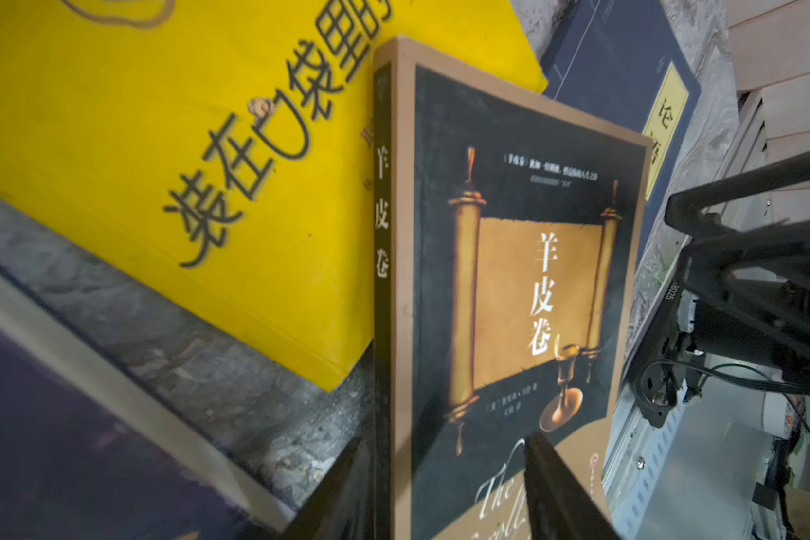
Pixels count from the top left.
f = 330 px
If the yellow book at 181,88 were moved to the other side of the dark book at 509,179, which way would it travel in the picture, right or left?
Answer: right
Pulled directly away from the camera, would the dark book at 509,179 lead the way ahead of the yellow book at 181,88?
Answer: yes
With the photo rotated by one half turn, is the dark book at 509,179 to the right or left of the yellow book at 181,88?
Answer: left
